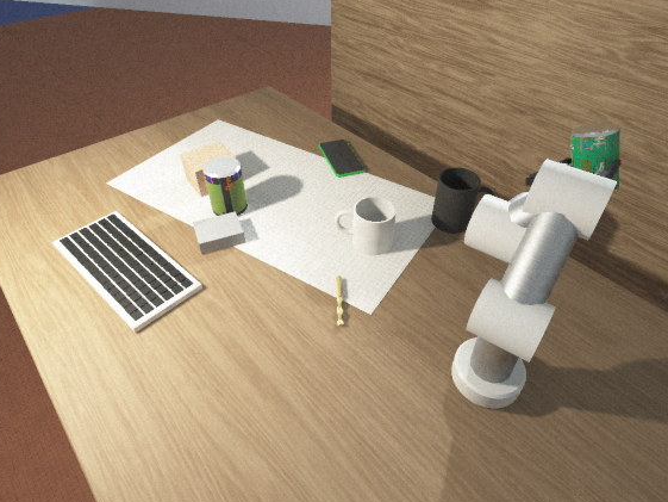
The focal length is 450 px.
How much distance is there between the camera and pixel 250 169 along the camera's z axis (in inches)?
42.62

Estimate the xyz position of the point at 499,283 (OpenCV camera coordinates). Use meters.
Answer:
(0.216, 0.042, 0.586)

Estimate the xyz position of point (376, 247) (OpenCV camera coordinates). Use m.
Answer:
(0.082, -0.007, 0.857)

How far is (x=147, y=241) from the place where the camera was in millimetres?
883

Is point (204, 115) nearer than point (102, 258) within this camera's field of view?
No

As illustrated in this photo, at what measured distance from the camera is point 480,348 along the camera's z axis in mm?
617

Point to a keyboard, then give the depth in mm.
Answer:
(128,270), 827 mm

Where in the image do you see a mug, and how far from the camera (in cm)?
(367, 231), 83.3 cm

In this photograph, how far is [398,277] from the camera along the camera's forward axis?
2.725 ft

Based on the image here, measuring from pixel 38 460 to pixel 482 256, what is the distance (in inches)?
53.20

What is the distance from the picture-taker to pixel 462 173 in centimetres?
90.3

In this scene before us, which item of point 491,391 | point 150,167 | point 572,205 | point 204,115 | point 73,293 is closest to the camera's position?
point 572,205

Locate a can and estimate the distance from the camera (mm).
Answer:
[595,148], 740 mm

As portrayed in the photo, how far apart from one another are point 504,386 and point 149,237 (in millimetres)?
701

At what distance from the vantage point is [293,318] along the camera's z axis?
0.765m

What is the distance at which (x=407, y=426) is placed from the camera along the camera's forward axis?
631 mm

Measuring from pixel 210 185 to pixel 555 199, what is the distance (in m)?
0.628

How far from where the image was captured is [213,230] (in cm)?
88.1

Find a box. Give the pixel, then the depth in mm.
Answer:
(219, 233), 876 mm

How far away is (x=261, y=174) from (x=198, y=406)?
22.67 inches
